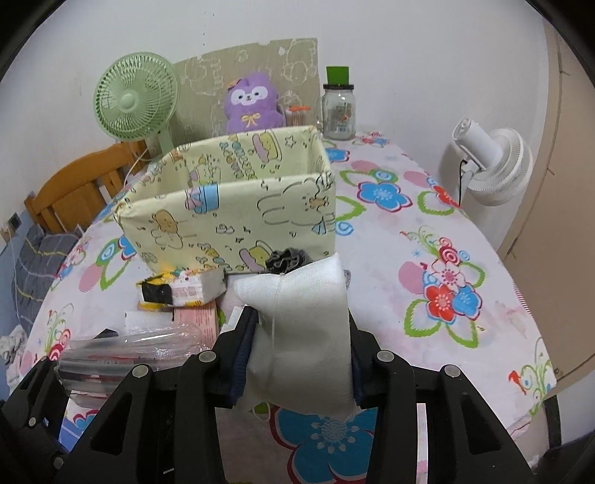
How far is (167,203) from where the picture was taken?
15.1 cm

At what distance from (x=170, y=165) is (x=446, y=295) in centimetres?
34.4

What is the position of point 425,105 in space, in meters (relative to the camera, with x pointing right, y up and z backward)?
(0.409, 0.469, -0.519)

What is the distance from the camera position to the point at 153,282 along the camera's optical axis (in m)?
0.17

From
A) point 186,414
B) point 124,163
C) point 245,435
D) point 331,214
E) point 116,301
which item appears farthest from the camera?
point 124,163

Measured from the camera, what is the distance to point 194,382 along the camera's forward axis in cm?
6.1

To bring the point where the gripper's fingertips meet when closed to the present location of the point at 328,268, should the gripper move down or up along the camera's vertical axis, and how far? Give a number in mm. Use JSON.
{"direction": "up", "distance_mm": 31}

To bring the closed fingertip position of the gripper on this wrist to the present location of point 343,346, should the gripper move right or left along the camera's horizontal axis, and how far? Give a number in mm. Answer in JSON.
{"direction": "right", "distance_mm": 17}

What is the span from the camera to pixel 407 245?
9.03 inches

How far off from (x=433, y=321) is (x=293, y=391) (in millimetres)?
143

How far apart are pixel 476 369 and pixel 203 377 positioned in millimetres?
196

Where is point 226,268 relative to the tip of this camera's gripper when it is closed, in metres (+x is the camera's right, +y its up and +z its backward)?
(-0.066, 0.023, -0.080)

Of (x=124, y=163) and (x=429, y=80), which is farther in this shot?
(x=124, y=163)

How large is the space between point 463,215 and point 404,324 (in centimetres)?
21.2

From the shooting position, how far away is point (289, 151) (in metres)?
0.27

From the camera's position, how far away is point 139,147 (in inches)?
20.85

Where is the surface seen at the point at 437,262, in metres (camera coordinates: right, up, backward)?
(0.150, -0.008, -0.209)

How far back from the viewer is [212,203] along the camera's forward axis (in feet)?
0.51

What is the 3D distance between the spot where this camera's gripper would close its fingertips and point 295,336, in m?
0.04

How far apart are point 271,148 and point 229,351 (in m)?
0.25

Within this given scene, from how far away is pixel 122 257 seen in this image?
0.857 feet

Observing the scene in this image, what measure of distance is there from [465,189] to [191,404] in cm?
80.0

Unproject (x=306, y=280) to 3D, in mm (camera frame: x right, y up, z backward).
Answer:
(5, -11, -99)

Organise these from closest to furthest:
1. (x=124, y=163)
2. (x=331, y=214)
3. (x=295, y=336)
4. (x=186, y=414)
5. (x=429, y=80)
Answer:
1. (x=186, y=414)
2. (x=295, y=336)
3. (x=331, y=214)
4. (x=429, y=80)
5. (x=124, y=163)

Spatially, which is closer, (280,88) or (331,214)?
(331,214)

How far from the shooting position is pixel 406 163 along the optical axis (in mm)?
386

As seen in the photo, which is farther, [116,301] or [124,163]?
[124,163]
